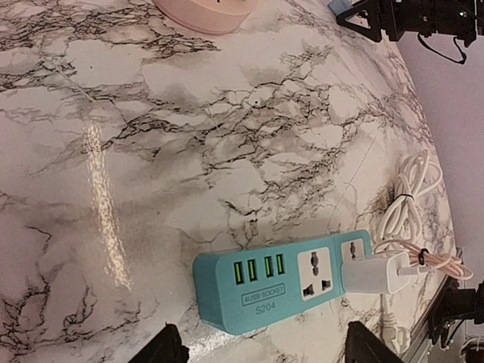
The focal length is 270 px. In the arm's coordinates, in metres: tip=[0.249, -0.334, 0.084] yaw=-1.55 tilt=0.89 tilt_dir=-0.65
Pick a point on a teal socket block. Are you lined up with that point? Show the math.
Teal socket block: at (248, 288)
Going straight down, the gripper lands at: (186, 306)
Error right in the image: about 0.027 m
Error up in the image: about 0.013 m
Image right, in the arm's axes = (cos(yaw), sin(yaw)) = (cos(-1.55), sin(-1.55)) = (0.021, -1.000)
Image up, in the arm's axes = (-sin(yaw), cos(yaw)) = (1.000, 0.021)
Move = error right * image right + error up * image up = 0.027 * (0.021, -1.000) + 0.013 * (1.000, 0.021) = (0.014, -0.027) m
Target = tip + move = (0.249, -0.334) + (0.014, -0.027) = (0.263, -0.361) m
Distance to move = sqrt(0.014^2 + (-0.027)^2) = 0.030 m
Lined up (within 0.02 m)? 0.030 >= 0.02, so no
